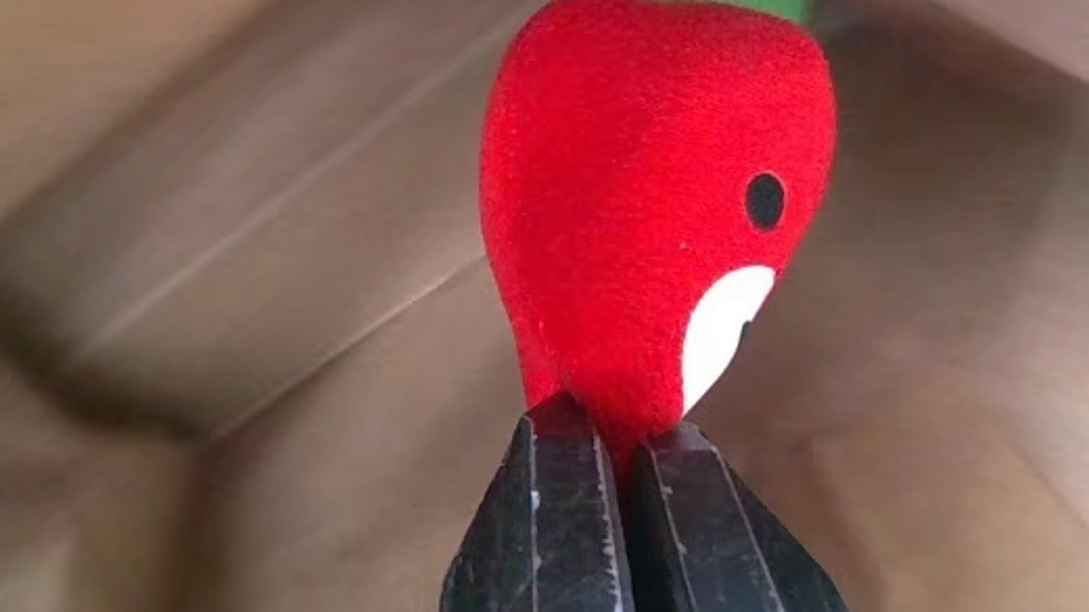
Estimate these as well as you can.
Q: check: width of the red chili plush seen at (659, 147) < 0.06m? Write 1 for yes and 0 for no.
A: 1
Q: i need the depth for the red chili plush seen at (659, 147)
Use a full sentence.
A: The camera is separated from the red chili plush seen at (659, 147) by 0.089m.
